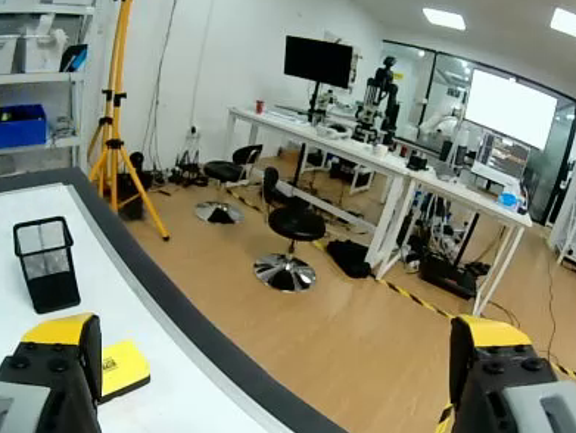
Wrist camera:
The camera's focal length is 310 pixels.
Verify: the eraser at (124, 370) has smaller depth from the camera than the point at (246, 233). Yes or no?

yes

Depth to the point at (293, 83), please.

3.8 metres

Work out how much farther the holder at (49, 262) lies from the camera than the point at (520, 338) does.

0.2 metres

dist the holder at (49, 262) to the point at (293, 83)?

3.9 metres

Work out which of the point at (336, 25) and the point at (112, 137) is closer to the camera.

the point at (112, 137)

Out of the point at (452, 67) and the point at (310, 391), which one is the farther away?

the point at (452, 67)

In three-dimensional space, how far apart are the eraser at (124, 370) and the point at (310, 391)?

1.1 metres

